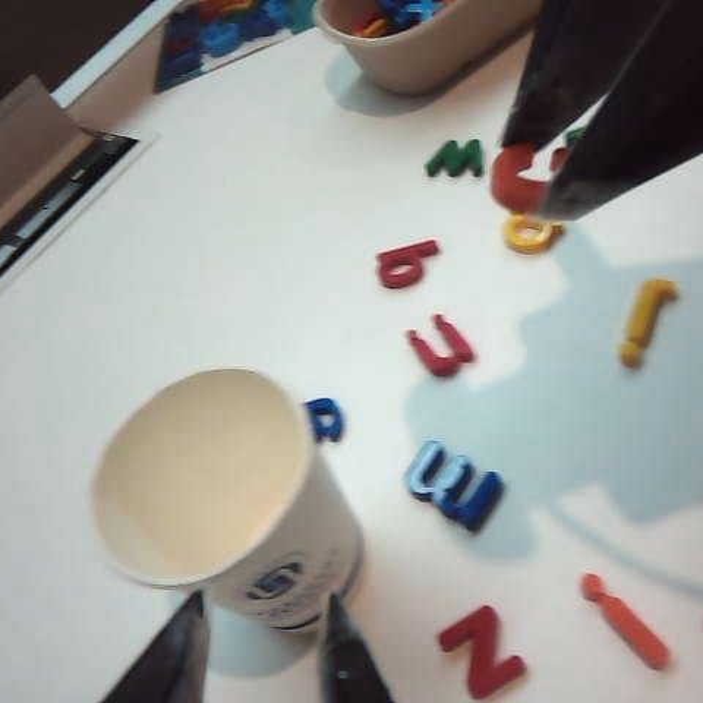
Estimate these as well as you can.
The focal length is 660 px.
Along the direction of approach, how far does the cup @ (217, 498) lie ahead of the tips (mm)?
Around 129 mm
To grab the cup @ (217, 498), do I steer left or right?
Left
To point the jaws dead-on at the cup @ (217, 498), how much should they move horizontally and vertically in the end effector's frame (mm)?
Left 34 mm, down 92 mm
